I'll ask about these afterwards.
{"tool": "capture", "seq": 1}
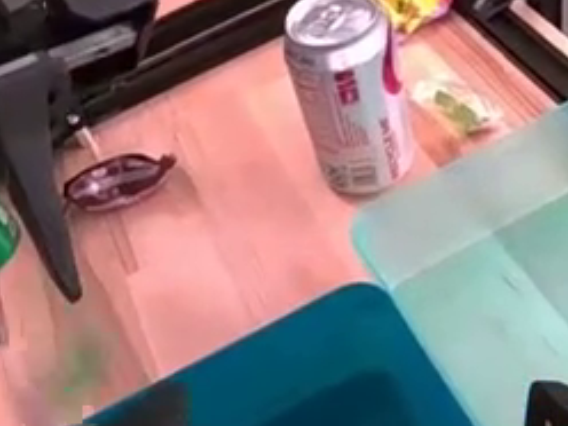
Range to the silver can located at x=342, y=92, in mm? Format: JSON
{"result_mm": 434}
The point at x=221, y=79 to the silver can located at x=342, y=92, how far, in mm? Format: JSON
{"result_mm": 218}
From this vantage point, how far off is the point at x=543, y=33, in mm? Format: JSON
{"result_mm": 548}
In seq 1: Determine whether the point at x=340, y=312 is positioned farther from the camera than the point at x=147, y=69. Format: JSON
{"result": false}
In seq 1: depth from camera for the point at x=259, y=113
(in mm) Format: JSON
{"result_mm": 589}
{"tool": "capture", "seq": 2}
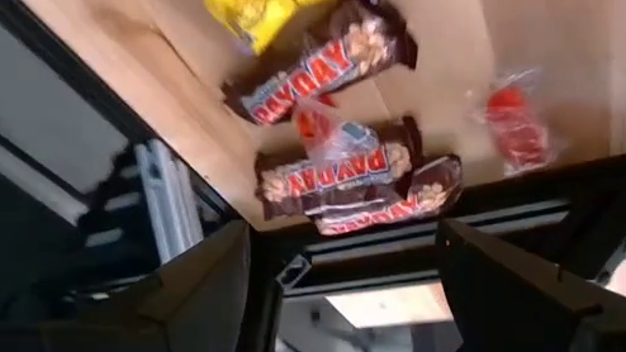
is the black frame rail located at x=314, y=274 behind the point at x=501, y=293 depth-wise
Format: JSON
{"result": true}
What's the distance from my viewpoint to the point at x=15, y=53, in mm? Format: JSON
{"result_mm": 203}
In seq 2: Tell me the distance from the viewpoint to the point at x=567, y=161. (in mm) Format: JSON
{"result_mm": 216}
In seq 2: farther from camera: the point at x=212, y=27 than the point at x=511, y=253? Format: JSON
{"result": true}
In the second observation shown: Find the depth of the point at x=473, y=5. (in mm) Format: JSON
{"result_mm": 160}
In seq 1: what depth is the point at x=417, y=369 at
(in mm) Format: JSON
{"result_mm": 361}
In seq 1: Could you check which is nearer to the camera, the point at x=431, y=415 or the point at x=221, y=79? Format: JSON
{"result": "point at x=431, y=415"}
